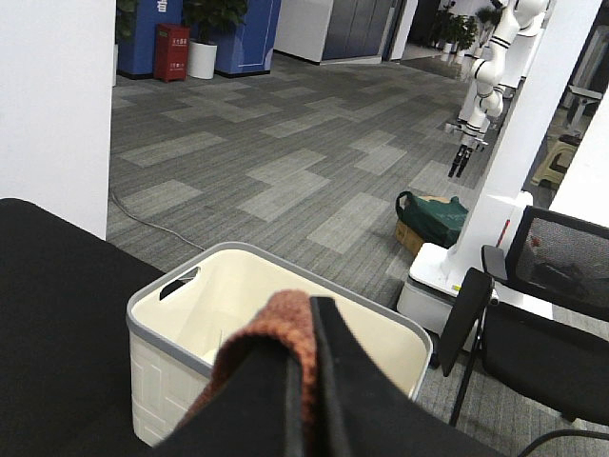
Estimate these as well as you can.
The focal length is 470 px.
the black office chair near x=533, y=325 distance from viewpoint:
1.62 m
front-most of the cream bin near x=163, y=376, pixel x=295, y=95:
the cream bin near x=163, y=376
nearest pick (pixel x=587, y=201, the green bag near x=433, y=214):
the green bag near x=433, y=214
